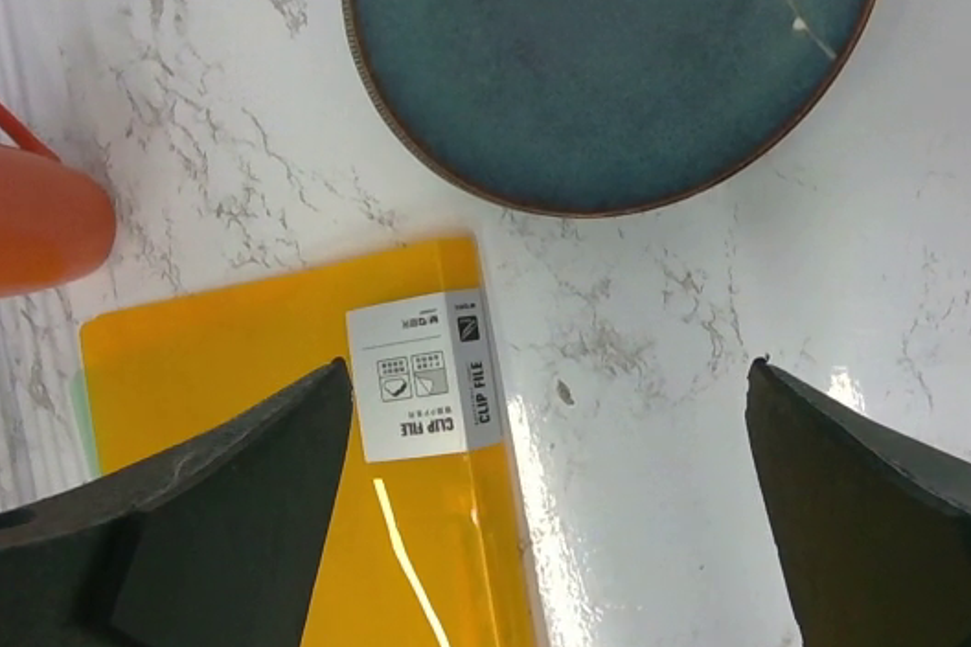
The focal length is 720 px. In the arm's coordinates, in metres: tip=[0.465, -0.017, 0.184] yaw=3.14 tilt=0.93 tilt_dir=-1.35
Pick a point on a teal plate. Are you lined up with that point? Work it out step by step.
Teal plate: pixel (593, 24)
Going straight down, the gripper lands at: (662, 342)
Offset right in the image ≈ -0.024 m
Offset up in the image ≈ 0.134 m
Image right, in the arm's axes = (cos(yaw), sin(yaw)) = (cos(3.14), sin(3.14)) = (-1.000, 0.002)
Image up, in the arm's axes = (-sin(yaw), cos(yaw)) = (-0.002, -1.000)
Move = offset right * image right + offset up * image up = -0.024 * (-1.000, 0.002) + 0.134 * (-0.002, -1.000) = (0.024, -0.134) m
New position = tip + move = (0.465, -0.017) + (0.024, -0.134) = (0.489, -0.151) m
Distance to move = sqrt(0.024^2 + (-0.134)^2) = 0.136 m
Lined up (within 0.02 m)? 0.136 >= 0.02, so no
